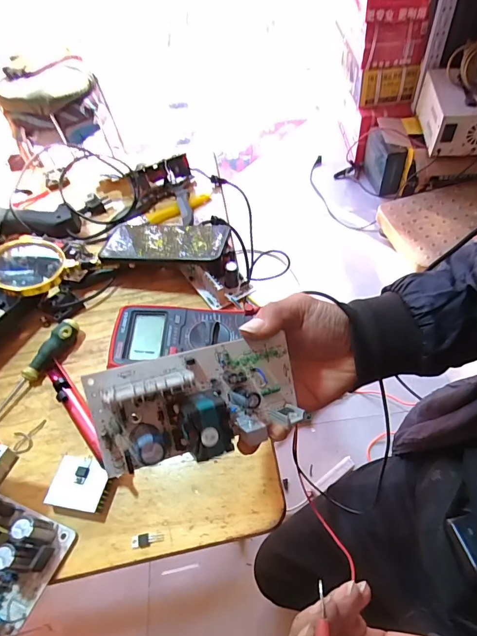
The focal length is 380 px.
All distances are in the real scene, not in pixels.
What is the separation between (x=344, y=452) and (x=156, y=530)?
2.124 ft

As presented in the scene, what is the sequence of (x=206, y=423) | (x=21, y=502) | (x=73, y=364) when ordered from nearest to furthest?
(x=206, y=423) → (x=21, y=502) → (x=73, y=364)

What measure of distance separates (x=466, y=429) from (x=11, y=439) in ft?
1.557

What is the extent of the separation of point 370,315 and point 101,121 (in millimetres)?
1270

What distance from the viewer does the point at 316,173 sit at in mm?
1596

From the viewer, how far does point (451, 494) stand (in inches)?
14.14

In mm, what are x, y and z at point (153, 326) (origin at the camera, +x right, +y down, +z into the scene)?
(-93, 13, 454)

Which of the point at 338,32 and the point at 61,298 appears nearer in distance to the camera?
the point at 61,298

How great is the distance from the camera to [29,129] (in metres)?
1.227

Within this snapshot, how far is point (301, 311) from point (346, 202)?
1295 mm

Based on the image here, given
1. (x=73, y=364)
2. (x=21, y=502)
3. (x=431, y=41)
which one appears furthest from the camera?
(x=431, y=41)

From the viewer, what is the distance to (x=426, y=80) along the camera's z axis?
1.330m

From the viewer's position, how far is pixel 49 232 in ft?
1.957

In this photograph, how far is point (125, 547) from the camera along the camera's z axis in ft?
1.170

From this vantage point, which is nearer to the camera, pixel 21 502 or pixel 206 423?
pixel 206 423

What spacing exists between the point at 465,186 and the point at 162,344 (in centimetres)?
127.5

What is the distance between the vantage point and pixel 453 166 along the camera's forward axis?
1.247 metres

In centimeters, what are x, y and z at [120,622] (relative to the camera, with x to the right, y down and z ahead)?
(-25.0, 66.2, 79.4)

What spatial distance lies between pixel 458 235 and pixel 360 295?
339 mm

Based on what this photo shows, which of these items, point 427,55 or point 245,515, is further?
point 427,55

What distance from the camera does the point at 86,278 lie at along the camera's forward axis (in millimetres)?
554

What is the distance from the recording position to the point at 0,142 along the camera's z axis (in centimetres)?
147.0

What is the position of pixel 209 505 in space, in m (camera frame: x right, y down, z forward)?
(-0.027, 0.189, 0.370)
